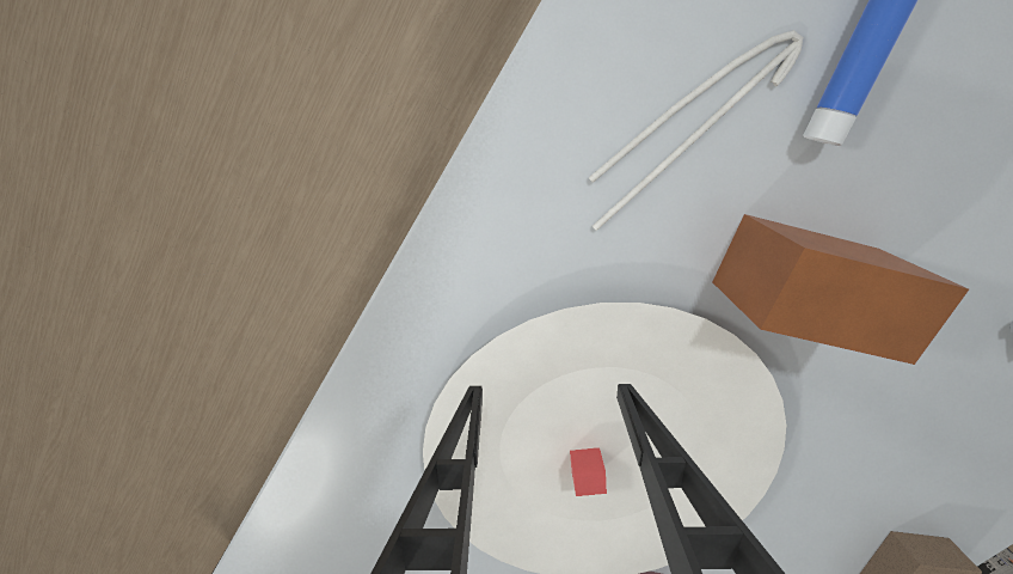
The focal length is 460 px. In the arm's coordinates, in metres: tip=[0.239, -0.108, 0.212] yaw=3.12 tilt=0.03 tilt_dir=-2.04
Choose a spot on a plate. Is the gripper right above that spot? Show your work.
Plate: pixel (578, 409)
Spot straight below the gripper: (527, 236)
Gap right in the picture ~ 0.035 m
Gap up in the picture ~ -0.121 m
Picture right, in the arm's axes = (cos(yaw), sin(yaw)) = (cos(3.12), sin(3.12)) = (-1.000, 0.022)
Picture up, in the arm's axes = (-sin(yaw), cos(yaw)) = (-0.022, -1.000)
Move = gap right * picture right + gap up * picture up = 0.035 * (-1.000, 0.022) + (-0.121) * (-0.022, -1.000) = (-0.032, 0.122) m
New position = tip + move = (0.239, -0.108) + (-0.032, 0.122) = (0.207, 0.014) m
Distance to move = sqrt((-0.032)**2 + 0.122**2) = 0.126 m
Lined up (within 0.02 m)? 0.126 >= 0.02, so no
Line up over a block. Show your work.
Block: pixel (834, 291)
Spot straight below the gripper: (527, 236)
Gap right in the picture ~ 0.140 m
Gap up in the picture ~ -0.011 m
Picture right, in the arm's axes = (cos(yaw), sin(yaw)) = (cos(3.12), sin(3.12)) = (-1.000, 0.022)
Picture up, in the arm's axes = (-sin(yaw), cos(yaw)) = (-0.022, -1.000)
Move = gap right * picture right + gap up * picture up = 0.140 * (-1.000, 0.022) + (-0.011) * (-0.022, -1.000) = (-0.140, 0.014) m
New position = tip + move = (0.239, -0.108) + (-0.140, 0.014) = (0.099, -0.094) m
Distance to move = sqrt((-0.140)**2 + 0.014**2) = 0.141 m
Already lined up (within 0.02 m)? 0.141 >= 0.02, so no
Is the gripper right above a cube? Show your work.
Cube: pixel (588, 471)
Spot straight below the gripper: (527, 236)
Gap right in the picture ~ 0.039 m
Gap up in the picture ~ -0.155 m
Picture right, in the arm's axes = (cos(yaw), sin(yaw)) = (cos(3.12), sin(3.12)) = (-1.000, 0.022)
Picture up, in the arm's axes = (-sin(yaw), cos(yaw)) = (-0.022, -1.000)
Move = gap right * picture right + gap up * picture up = 0.039 * (-1.000, 0.022) + (-0.155) * (-0.022, -1.000) = (-0.036, 0.156) m
New position = tip + move = (0.239, -0.108) + (-0.036, 0.156) = (0.203, 0.048) m
Distance to move = sqrt((-0.036)**2 + 0.156**2) = 0.160 m
Lined up (within 0.02 m)? 0.160 >= 0.02, so no
